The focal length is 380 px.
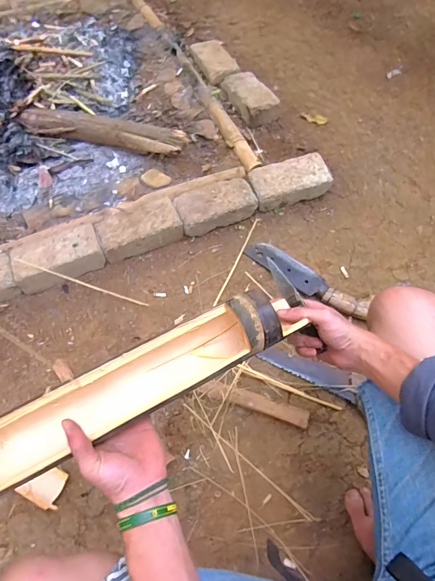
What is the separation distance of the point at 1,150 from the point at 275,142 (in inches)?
32.10

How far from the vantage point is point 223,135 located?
1.137m

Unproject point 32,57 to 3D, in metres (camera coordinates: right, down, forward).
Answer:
(-0.596, -0.751, 1.226)

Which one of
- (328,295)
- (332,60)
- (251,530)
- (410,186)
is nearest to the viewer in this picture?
(251,530)

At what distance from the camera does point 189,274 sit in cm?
96.3

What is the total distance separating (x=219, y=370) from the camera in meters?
0.477

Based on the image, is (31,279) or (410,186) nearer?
(31,279)

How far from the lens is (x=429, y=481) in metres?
0.444

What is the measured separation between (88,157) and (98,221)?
0.826ft

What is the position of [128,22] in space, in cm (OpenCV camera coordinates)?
(-34.4, -102.8, 145.9)

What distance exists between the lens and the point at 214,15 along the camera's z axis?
5.483 ft

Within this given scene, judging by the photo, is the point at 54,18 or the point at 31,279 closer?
the point at 31,279

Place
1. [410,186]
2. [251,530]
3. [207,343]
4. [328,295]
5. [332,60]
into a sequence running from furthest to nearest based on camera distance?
[332,60], [410,186], [328,295], [251,530], [207,343]

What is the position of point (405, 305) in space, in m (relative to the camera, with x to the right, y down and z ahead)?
(0.259, 0.020, 0.522)

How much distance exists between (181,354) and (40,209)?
75.7 centimetres

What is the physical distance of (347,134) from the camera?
1201 millimetres

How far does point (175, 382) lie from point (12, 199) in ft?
2.866

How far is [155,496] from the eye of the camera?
1.389ft

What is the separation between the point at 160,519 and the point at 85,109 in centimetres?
114.9

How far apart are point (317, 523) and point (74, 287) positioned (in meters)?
0.736

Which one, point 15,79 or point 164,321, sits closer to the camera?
point 164,321

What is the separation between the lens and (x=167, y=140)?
108.4 cm

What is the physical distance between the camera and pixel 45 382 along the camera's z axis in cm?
84.4
